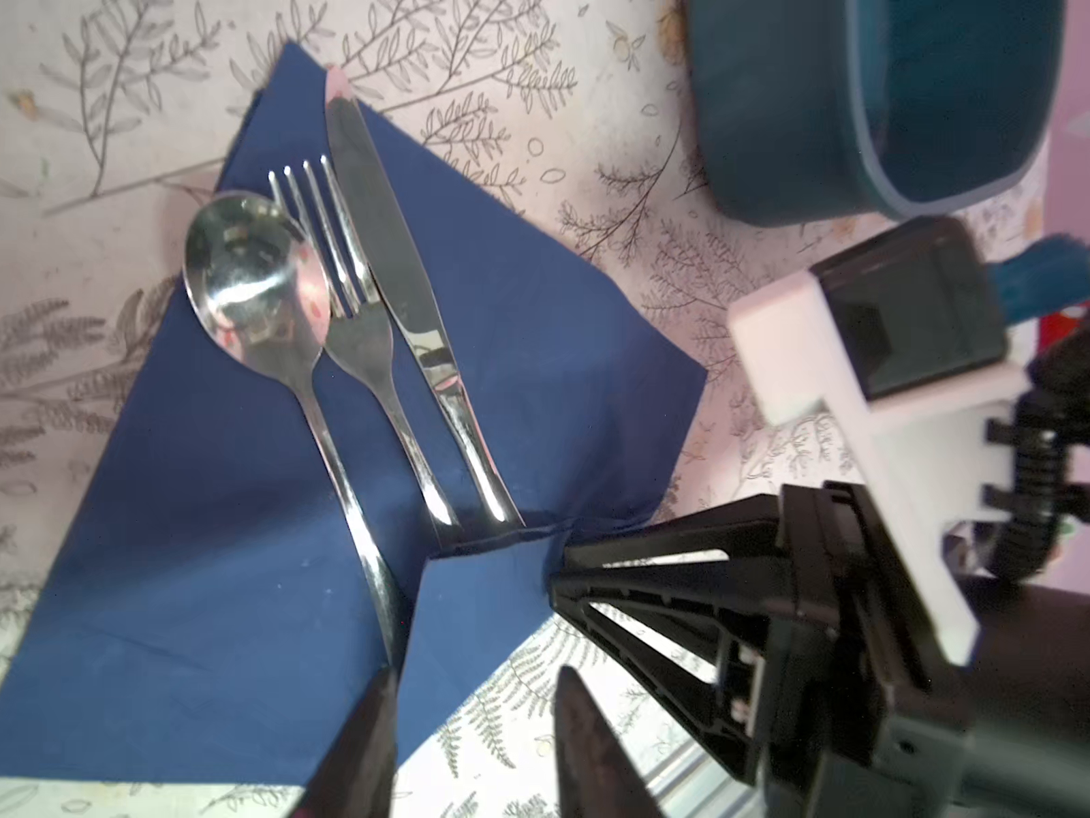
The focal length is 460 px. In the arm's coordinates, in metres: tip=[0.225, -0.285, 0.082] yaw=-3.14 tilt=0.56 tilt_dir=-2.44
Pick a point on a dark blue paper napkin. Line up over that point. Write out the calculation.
Dark blue paper napkin: pixel (181, 567)
Where the gripper would land: (382, 564)
Gap right in the picture ≈ -0.058 m
Gap up in the picture ≈ 0.010 m
Picture right, in the arm's axes = (cos(yaw), sin(yaw)) = (cos(-3.14), sin(-3.14)) = (-1.000, -0.002)
Picture up, in the arm's axes = (-sin(yaw), cos(yaw)) = (0.002, -1.000)
Move = gap right * picture right + gap up * picture up = -0.058 * (-1.000, -0.002) + 0.010 * (0.002, -1.000) = (0.058, -0.010) m
New position = tip + move = (0.225, -0.285) + (0.058, -0.010) = (0.283, -0.295) m
Length of the move = sqrt(0.058^2 + (-0.010)^2) = 0.059 m
Already lined up (within 0.02 m)? 0.059 >= 0.02, so no
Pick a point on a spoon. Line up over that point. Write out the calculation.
Spoon: pixel (253, 284)
Where the gripper would land: (382, 564)
Gap right in the picture ≈ -0.036 m
Gap up in the picture ≈ 0.084 m
Picture right, in the arm's axes = (cos(yaw), sin(yaw)) = (cos(-3.14), sin(-3.14)) = (-1.000, -0.002)
Picture up, in the arm's axes = (-sin(yaw), cos(yaw)) = (0.002, -1.000)
Move = gap right * picture right + gap up * picture up = -0.036 * (-1.000, -0.002) + 0.084 * (0.002, -1.000) = (0.036, -0.084) m
New position = tip + move = (0.225, -0.285) + (0.036, -0.084) = (0.261, -0.369) m
Length of the move = sqrt(0.036^2 + (-0.084)^2) = 0.091 m
Already lined up (within 0.02 m)? 0.091 >= 0.02, so no
